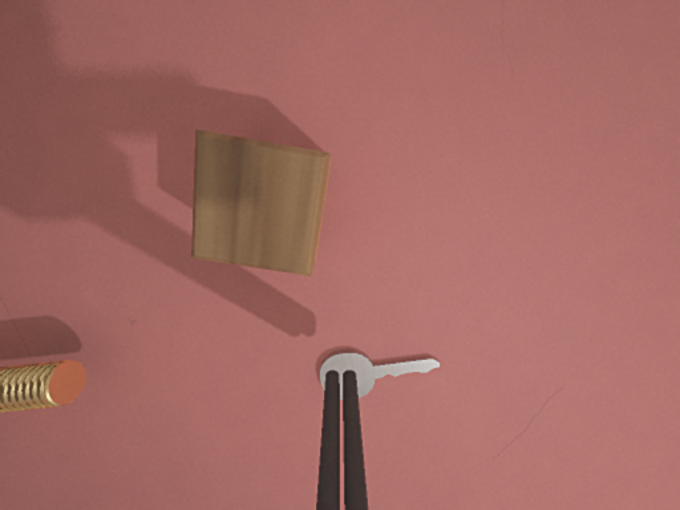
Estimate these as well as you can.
From the wrist cam's point of view, where is the cube @ (258, 202) relative to the gripper's aim, horizontally and vertically? Round it.

It needs 0.02 metres to the left and 0.06 metres up.

Range to the cube @ (258, 202)? Round it.

0.08 metres.

The key @ (369, 368): nearer than 0.041 metres to the end effector's fingertips? (Y/N)

Y

